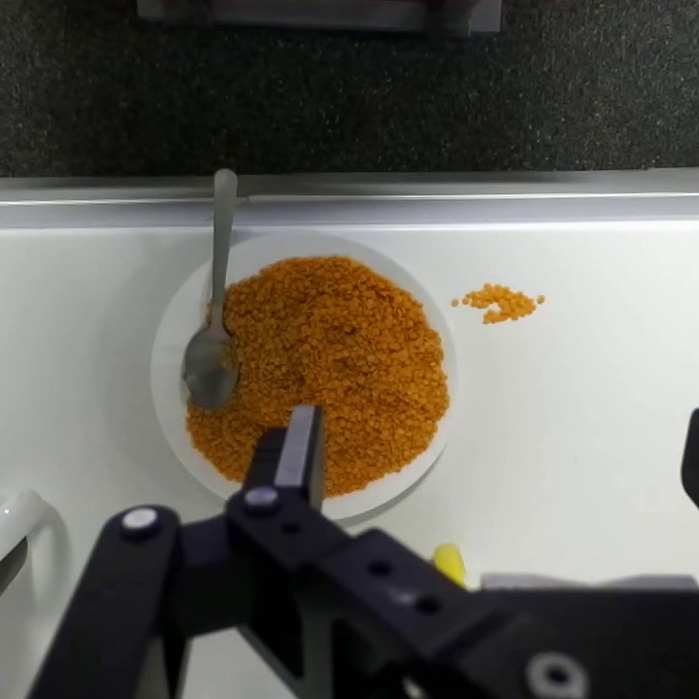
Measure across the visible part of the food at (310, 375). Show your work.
True size ~ 12.9 cm
Endpoints: (236, 350), (439, 419)
Size in pixels = sqrt((439 - 236)**2 + (419 - 350)**2) = 214 px
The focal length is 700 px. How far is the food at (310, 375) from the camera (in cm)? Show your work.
Distance = focal length * true size / size in pixels = 700 * 12.9 / 214 = 42.2 cm
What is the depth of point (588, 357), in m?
0.437
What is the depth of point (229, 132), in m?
1.220
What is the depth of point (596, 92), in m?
1.231
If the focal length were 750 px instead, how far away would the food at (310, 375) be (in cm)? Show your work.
Distance = focal length * true size / size in pixels = 750 * 12.9 / 214 = 45.2 cm
